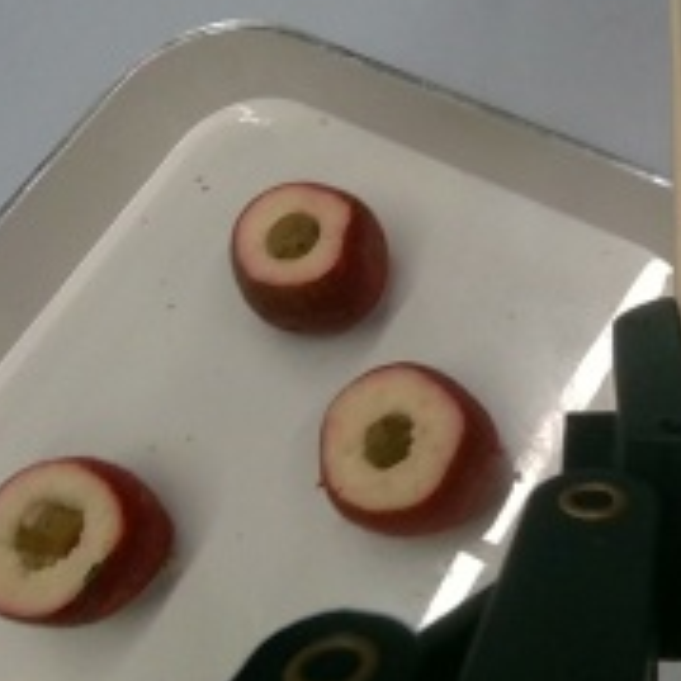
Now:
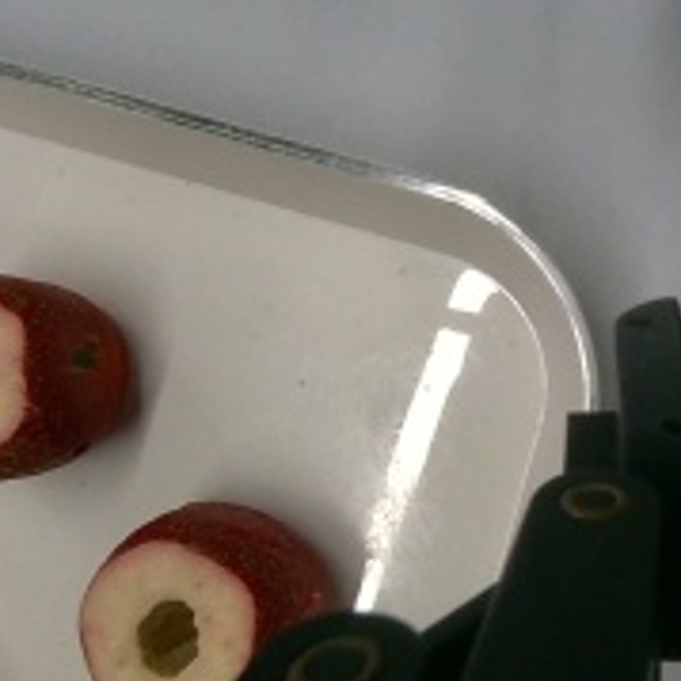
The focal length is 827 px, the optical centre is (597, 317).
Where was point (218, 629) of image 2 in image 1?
[430, 438]
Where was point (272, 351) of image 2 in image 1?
[495, 291]
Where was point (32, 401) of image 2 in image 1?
[342, 257]
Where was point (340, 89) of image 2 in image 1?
[583, 137]
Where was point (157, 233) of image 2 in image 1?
[433, 201]
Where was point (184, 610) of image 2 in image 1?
[406, 422]
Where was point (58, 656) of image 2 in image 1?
[261, 490]
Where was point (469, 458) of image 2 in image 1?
hidden
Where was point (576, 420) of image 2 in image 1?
on the gripper
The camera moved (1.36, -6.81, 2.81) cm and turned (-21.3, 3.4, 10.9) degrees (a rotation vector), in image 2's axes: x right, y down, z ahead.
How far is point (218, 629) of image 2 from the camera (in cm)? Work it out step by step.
Match in image 1: (430, 438)
Lens distortion: small
Without the rotation = (430, 438) rotated by (21.3, -3.4, -10.9) degrees = (373, 163)
Disparity in y = 163 - 629 = -466 px
Pixels from centre = 163 - 317 = -154 px
Depth = (focal length × move down - pixels from centre × move ahead) / disparity = (827 × (-6.81) - (-154) × 2.81) / (-466) = (-5631.87 - (-432.74)) / (-466) = -5199.13 / (-466) = 11.2 cm
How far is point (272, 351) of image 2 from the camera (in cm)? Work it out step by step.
Match in image 1: (495, 291)
Lens distortion: small
Without the rotation = (495, 291) rotated by (21.3, -3.4, -10.9) degrees = (399, -8)
Disparity in y = -8 - 351 = -359 px
Pixels from centre = -8 - 317 = -325 px
Depth = (focal length × move down - pixels from centre × move ahead) / disparity = (827 × (-6.81) - (-325) × 2.81) / (-359) = (-5631.87 - (-913.25)) / (-359) = -4718.62 / (-359) = 13.1 cm
